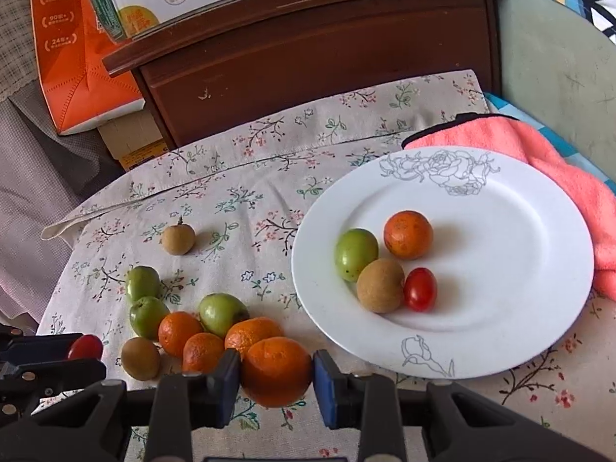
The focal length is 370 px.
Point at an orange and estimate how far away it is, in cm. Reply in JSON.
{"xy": [278, 367], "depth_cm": 12.7}
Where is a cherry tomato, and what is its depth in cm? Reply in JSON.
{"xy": [420, 289], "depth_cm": 18.6}
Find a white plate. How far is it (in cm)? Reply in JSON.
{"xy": [511, 258], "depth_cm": 19.4}
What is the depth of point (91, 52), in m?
0.435
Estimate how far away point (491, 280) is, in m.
0.190
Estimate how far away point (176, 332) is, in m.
0.217
